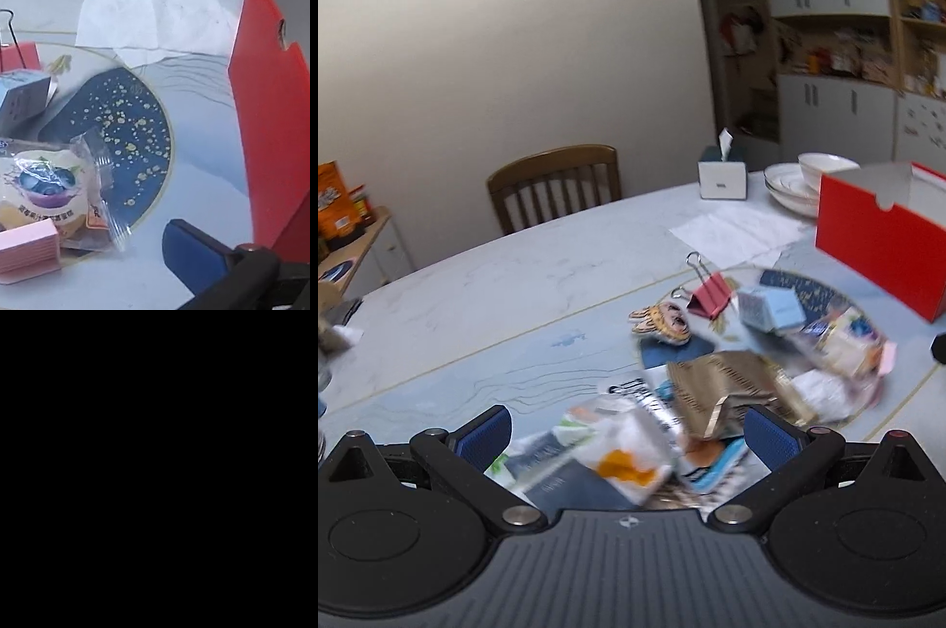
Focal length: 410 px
Which lies at a shorter distance from the camera: the spot at (x=113, y=143) or the spot at (x=294, y=91)? Format: JSON

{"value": "spot at (x=294, y=91)"}

Which lies at a shorter distance from the camera: the spot at (x=137, y=105) or the spot at (x=207, y=27)? Format: JSON

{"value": "spot at (x=137, y=105)"}

Which lies at a shorter distance from the camera: the spot at (x=168, y=169) or the spot at (x=72, y=174)? Format: JSON

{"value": "spot at (x=72, y=174)"}

